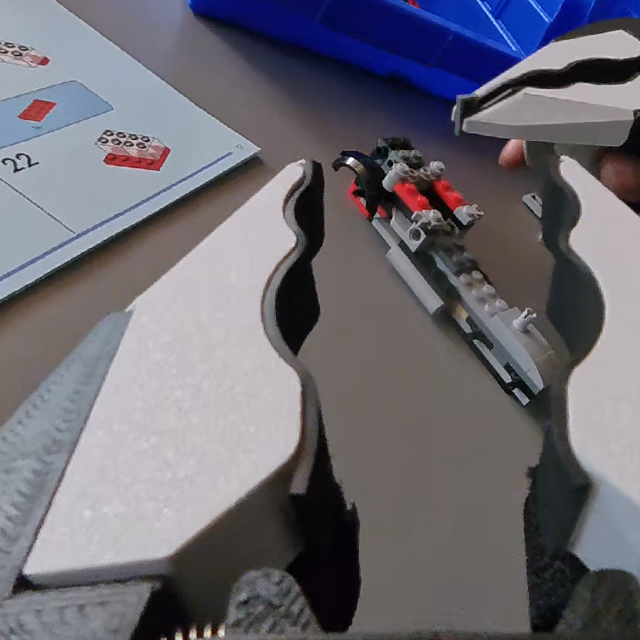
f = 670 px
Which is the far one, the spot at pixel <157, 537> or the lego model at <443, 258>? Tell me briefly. The lego model at <443, 258>, by depth.
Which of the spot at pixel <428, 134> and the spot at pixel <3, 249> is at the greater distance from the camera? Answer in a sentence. The spot at pixel <428, 134> is the farther one.
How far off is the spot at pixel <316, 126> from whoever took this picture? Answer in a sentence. It's about 12.6 inches away.
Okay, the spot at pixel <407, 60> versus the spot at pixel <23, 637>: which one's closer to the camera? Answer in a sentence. The closer one is the spot at pixel <23, 637>.
